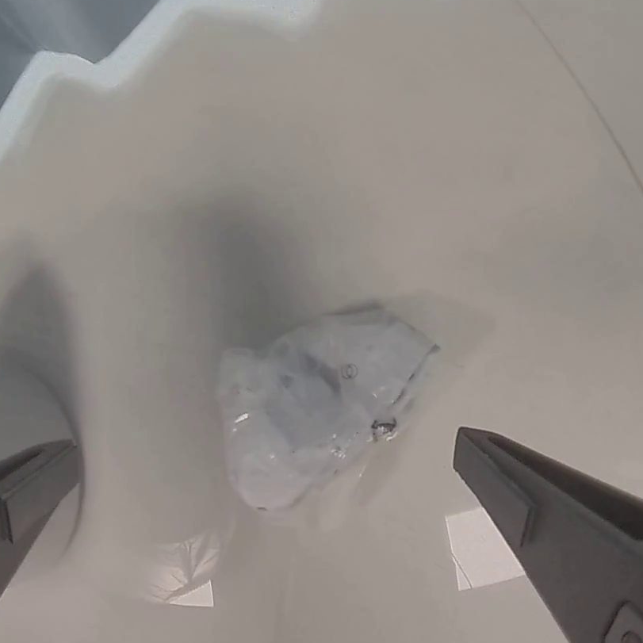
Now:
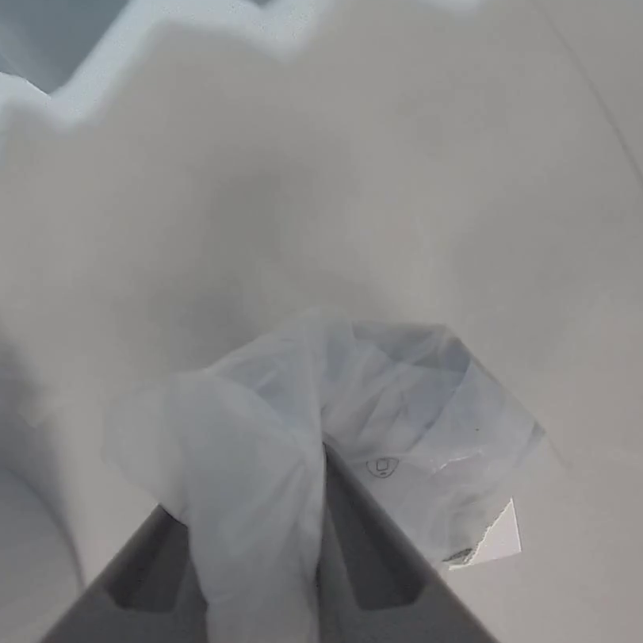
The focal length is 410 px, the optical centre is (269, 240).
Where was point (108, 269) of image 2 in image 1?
[137, 197]
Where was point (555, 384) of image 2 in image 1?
[525, 266]
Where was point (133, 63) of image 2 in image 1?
[166, 40]
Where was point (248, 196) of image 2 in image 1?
[260, 131]
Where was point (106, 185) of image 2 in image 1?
[140, 132]
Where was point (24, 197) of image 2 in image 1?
[66, 148]
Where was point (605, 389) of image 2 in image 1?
[573, 272]
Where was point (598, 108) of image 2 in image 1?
[553, 57]
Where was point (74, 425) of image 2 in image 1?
[94, 333]
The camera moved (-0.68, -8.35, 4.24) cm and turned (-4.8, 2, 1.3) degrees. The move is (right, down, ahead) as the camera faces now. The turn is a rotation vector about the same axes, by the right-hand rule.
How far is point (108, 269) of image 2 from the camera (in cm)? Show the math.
In image 1: (137, 197)
Lens distortion: small
Without the rotation = (137, 197) rotated by (4.8, -2, -1.3) degrees = (118, 164)
Disparity in y = 164 - 269 = -105 px
Pixels from centre = 164 - 240 = -76 px
Depth = (focal length · move down - pixels from centre · move ahead) / disparity = (410 · (-8.35) - (-76) · 4.24) / (-105) = (-3423.5 - (-322.24)) / (-105) = -3101.26 / (-105) = 29.5 cm
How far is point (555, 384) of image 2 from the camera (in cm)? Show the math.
In image 1: (525, 266)
Lens distortion: too large to triangulate
Depth by eye ≈ 18.5 cm
